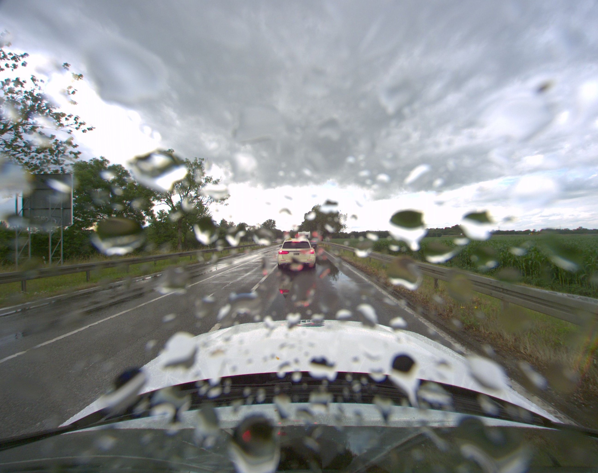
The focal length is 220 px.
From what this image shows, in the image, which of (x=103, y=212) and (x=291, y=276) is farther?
(x=103, y=212)

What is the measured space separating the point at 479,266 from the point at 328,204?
51.2 m

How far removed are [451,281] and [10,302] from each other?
36.9 ft

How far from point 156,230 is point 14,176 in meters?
39.1

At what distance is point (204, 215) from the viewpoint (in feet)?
203

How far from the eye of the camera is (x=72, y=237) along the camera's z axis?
25180 mm

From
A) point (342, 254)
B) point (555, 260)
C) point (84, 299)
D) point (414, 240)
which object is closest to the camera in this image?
point (84, 299)

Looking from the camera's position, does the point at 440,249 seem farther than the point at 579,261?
Yes

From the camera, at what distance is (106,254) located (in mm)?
28044

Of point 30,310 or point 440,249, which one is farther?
point 440,249

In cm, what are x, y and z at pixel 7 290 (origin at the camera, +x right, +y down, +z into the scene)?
(-975, 180, 737)

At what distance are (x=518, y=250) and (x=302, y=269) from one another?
11.4 metres

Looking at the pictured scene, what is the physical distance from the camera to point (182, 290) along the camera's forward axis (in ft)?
22.4

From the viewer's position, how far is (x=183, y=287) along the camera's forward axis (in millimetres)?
7109

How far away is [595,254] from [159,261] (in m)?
22.5

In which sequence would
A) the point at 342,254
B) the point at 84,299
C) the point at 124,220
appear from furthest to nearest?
the point at 124,220, the point at 342,254, the point at 84,299

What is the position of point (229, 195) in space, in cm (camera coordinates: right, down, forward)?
(-931, -492, 2842)

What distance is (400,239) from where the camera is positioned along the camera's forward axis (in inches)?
1168

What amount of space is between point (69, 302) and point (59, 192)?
7.26 metres

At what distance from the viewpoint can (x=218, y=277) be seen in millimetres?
8733

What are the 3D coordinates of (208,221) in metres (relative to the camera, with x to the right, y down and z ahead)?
(-26.29, -3.84, 62.41)

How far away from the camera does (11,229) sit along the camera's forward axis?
69.2 ft

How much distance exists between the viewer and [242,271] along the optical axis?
33.9ft
